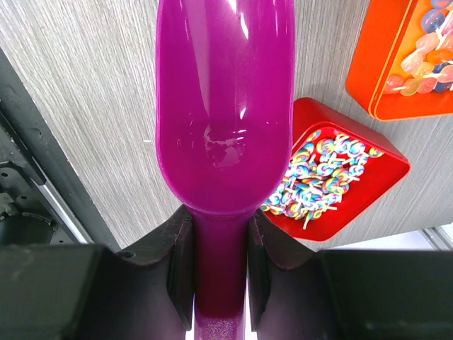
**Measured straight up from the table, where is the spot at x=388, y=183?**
~5.1 centimetres.

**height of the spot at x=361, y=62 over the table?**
~1.8 centimetres.

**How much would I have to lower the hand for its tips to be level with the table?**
~18.1 centimetres.

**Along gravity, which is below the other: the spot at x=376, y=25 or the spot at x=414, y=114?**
The spot at x=376, y=25.

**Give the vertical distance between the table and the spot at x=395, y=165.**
~3.9 centimetres.

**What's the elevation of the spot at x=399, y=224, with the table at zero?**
~0.0 centimetres.

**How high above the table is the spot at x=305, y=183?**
~1.6 centimetres.

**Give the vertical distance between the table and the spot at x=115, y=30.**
~0.0 centimetres.

